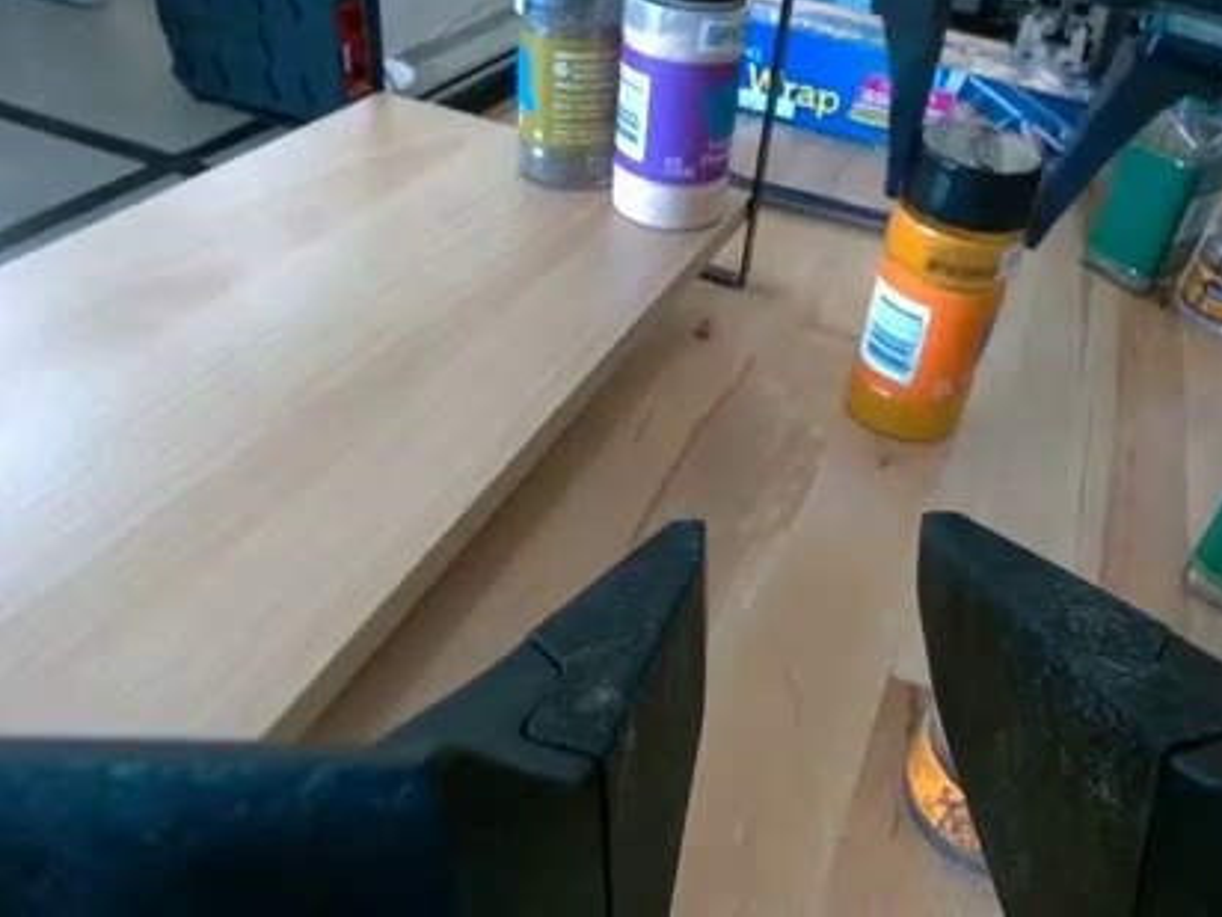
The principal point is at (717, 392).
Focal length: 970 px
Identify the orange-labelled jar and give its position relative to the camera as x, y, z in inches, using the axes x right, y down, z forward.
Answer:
3.0, -2.1, 12.2
